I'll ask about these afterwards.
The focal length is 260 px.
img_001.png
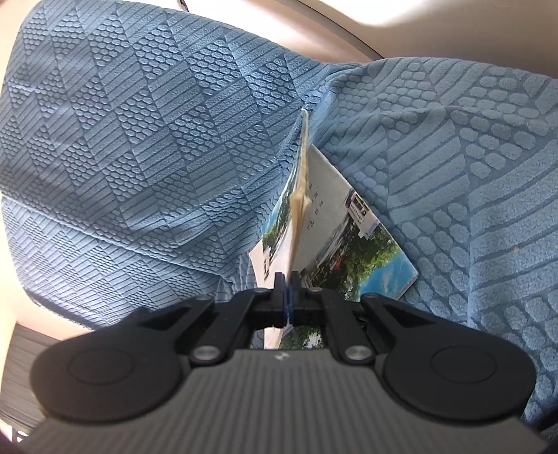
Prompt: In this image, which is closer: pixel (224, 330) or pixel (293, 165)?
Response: pixel (224, 330)

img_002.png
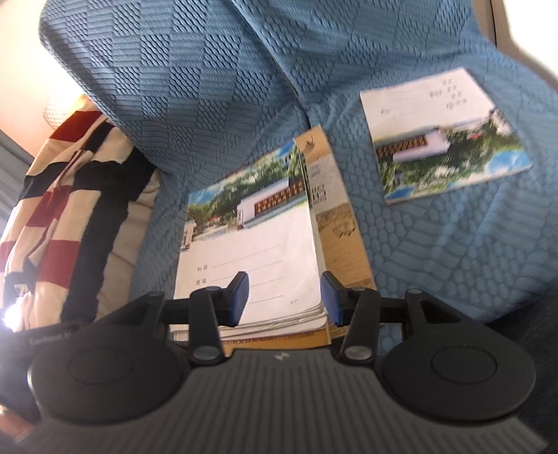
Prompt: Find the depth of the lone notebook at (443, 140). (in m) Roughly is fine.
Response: about 0.24m

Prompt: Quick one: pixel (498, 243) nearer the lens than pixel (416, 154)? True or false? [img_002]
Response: true

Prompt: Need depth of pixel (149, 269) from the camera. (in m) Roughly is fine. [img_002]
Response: about 0.41m

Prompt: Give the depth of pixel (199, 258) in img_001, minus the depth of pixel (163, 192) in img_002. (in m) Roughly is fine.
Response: -0.13m

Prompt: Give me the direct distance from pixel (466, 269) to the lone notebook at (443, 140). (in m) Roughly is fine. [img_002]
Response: about 0.15m

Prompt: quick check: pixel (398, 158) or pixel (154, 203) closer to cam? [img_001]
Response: pixel (398, 158)

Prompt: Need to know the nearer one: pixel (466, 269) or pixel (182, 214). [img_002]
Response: pixel (466, 269)

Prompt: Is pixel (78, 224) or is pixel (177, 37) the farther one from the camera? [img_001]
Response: pixel (78, 224)

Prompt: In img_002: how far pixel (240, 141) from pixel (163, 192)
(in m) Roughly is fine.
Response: about 0.21m

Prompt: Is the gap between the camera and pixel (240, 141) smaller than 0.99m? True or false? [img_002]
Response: true

